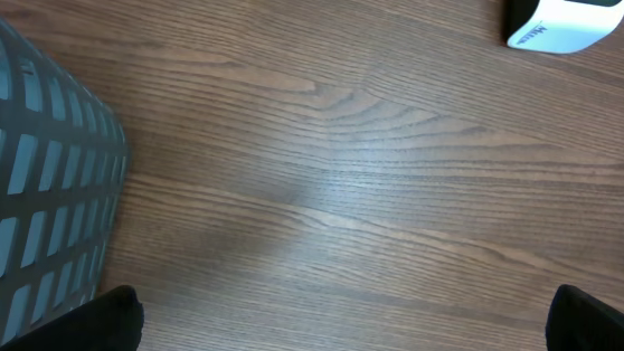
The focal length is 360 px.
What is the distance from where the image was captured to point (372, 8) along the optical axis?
367 millimetres

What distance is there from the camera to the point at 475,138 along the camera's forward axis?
0.378 m

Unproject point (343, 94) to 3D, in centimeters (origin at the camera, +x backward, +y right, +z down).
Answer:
(-36.2, 3.2, -8.1)

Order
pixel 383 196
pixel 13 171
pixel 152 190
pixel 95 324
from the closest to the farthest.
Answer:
pixel 95 324 → pixel 13 171 → pixel 152 190 → pixel 383 196

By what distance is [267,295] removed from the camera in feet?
1.152

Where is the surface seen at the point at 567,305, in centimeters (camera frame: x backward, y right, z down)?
(-8.3, 6.0, 3.1)

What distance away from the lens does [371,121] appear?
365 millimetres

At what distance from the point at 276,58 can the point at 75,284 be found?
249mm

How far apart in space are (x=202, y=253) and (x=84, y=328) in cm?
28.2

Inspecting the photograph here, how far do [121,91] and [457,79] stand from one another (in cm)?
33.1

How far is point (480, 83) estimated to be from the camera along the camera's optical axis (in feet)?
1.246

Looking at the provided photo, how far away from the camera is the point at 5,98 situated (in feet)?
0.441

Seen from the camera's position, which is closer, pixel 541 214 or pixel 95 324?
pixel 95 324

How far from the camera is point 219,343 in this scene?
0.345m

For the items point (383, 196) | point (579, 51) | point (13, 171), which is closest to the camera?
point (13, 171)

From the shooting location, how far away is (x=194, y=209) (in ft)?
1.128

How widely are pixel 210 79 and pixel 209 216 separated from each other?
129 millimetres

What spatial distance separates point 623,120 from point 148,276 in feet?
1.749

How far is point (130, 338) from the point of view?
0.293 ft

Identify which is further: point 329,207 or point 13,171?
point 329,207

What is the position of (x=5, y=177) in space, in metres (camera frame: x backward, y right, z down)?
(-0.142, -0.119, 0.001)

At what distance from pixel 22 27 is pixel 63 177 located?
0.232 metres
